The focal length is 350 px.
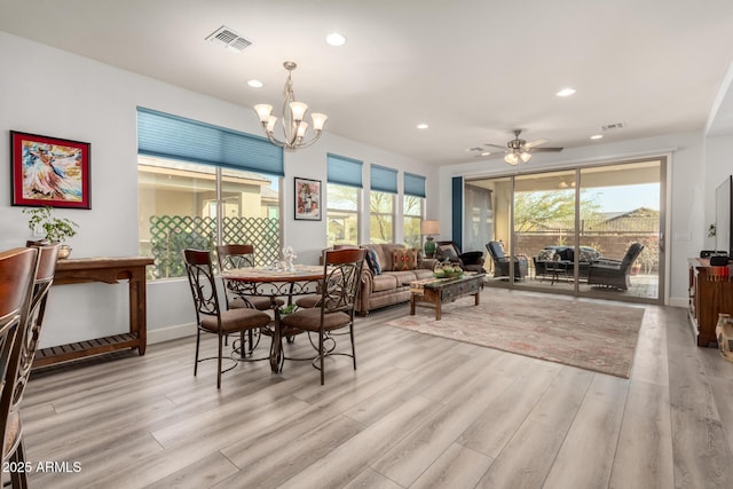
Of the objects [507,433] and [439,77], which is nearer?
[507,433]

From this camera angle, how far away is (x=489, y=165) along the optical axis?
7191 mm

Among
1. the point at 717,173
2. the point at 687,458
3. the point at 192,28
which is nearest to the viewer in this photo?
the point at 687,458

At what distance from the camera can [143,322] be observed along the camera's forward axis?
10.2ft

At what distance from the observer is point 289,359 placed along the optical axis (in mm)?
2879

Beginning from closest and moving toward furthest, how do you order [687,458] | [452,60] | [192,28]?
[687,458] → [192,28] → [452,60]

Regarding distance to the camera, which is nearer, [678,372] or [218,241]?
[678,372]

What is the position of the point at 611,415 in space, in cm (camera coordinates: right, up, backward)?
(146, -102, -207)

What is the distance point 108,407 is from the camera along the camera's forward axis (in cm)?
217

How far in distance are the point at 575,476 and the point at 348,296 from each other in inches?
67.3

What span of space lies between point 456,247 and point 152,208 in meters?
5.71

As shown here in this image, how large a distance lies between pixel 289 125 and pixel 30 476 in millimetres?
4069

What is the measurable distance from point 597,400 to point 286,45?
3.43 meters

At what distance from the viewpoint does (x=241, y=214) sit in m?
4.29

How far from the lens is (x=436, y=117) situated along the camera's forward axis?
462cm

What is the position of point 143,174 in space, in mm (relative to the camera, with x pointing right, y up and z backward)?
(-2302, 722, -3588)

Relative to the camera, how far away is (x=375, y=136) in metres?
5.57

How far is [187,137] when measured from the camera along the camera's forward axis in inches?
148

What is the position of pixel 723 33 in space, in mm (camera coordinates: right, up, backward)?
(2699, 1594, -2627)

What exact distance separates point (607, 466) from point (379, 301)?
3.29 m

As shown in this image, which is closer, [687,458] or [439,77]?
[687,458]

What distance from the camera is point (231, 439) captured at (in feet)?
5.98

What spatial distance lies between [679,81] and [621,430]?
3.52m
